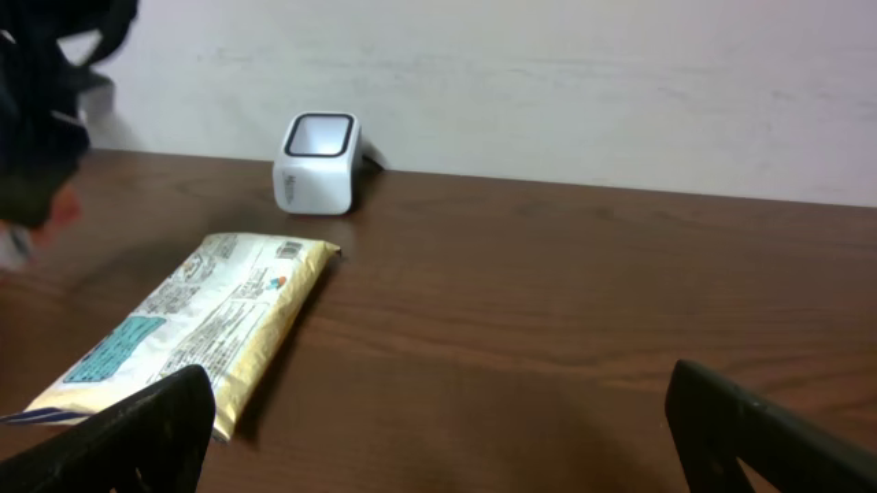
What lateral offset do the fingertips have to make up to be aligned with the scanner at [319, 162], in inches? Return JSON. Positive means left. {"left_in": 5.1}
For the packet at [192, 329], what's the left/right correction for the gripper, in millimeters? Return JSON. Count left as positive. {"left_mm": 164}
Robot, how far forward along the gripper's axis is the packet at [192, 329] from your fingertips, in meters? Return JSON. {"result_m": 0.174}
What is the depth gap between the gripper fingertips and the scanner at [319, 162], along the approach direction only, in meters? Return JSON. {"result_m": 0.408}
